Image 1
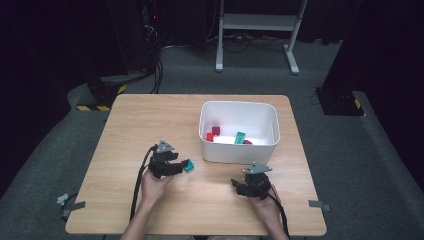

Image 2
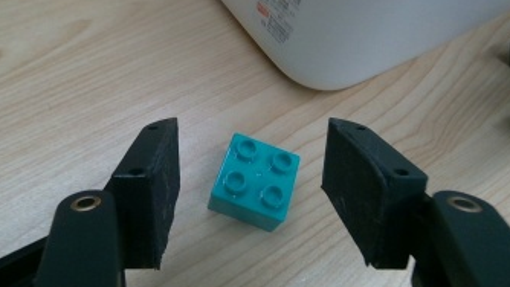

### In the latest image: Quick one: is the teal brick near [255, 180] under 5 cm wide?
Yes

